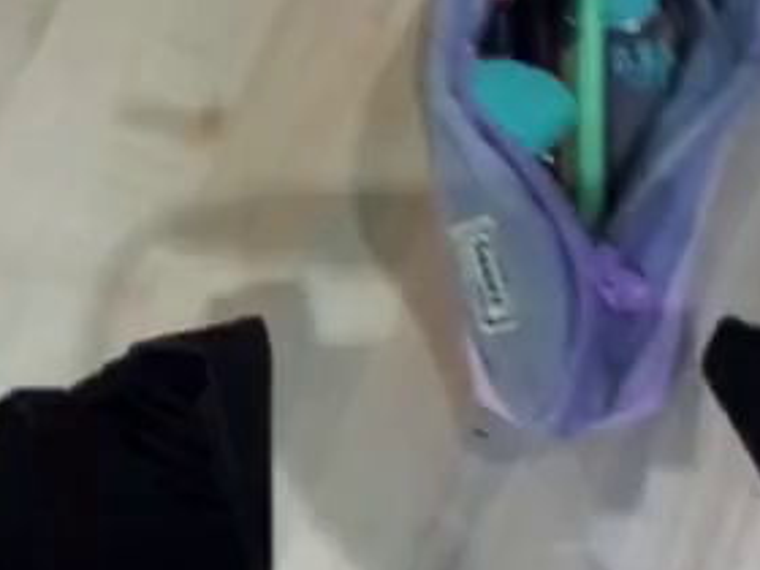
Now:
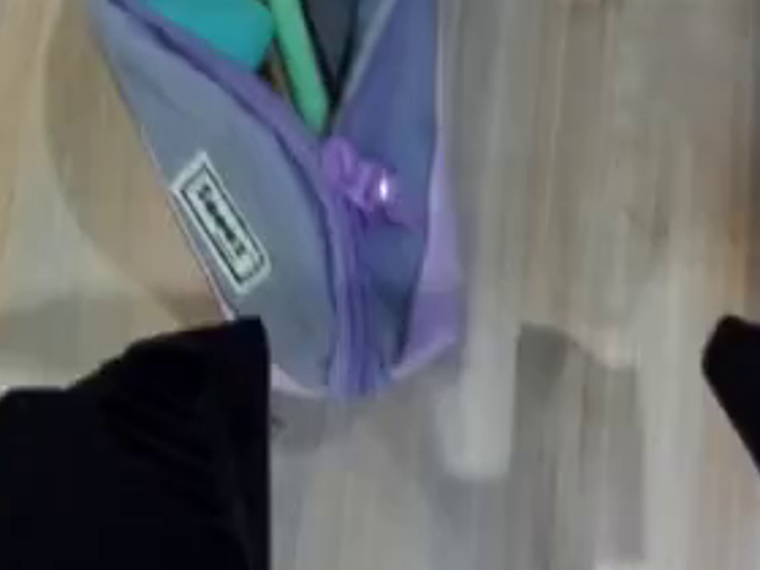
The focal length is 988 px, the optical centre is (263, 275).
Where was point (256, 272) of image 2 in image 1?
[505, 322]
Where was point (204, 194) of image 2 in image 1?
[479, 247]
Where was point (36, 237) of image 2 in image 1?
[327, 230]
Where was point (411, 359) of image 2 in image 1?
[612, 418]
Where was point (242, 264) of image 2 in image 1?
[495, 311]
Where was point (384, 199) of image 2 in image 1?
[634, 304]
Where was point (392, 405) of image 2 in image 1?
[586, 449]
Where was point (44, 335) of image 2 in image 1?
[315, 311]
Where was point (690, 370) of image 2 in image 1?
out of view
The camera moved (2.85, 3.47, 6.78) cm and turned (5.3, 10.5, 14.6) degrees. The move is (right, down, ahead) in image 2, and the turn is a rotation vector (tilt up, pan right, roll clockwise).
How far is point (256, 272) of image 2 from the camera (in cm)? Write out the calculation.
Match in image 1: (505, 322)
Lens distortion: small
Corrected for the turn = (505, 322) rotated by (-5.3, -10.5, -14.6) degrees = (337, 372)
Shift in y = 372 - 272 = 100 px
Pixels from centre = 372 - 275 = 97 px
Depth = (focal length · move down - pixels from centre · move ahead) / shift = (988 · 3.47 - 97 · 6.78) / 100 = (3428.36 - 657.66) / 100 = 2770.7 / 100 = 27.7 cm
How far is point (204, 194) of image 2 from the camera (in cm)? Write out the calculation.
Match in image 1: (479, 247)
Lens distortion: small
Corrected for the turn = (479, 247) rotated by (-5.3, -10.5, -14.6) degrees = (294, 308)
Shift in y = 308 - 194 = 114 px
Pixels from centre = 308 - 275 = 33 px
Depth = (focal length · move down - pixels from centre · move ahead) / shift = (988 · 3.47 - 33 · 6.78) / 114 = (3428.36 - 223.74) / 114 = 3204.62 / 114 = 28.1 cm
